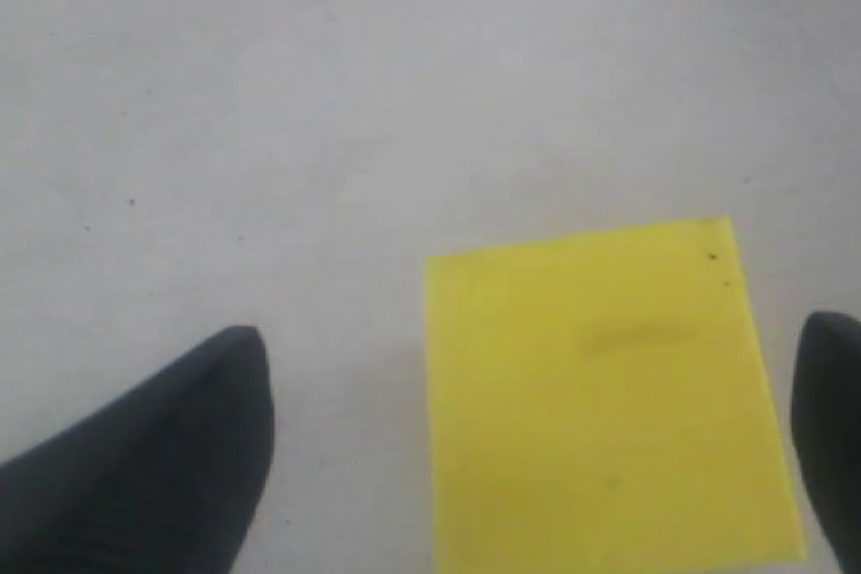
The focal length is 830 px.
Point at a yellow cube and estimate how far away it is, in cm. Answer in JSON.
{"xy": [606, 439], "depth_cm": 14.6}
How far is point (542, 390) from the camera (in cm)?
15.2
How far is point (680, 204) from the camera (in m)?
0.23
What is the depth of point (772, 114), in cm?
23.9
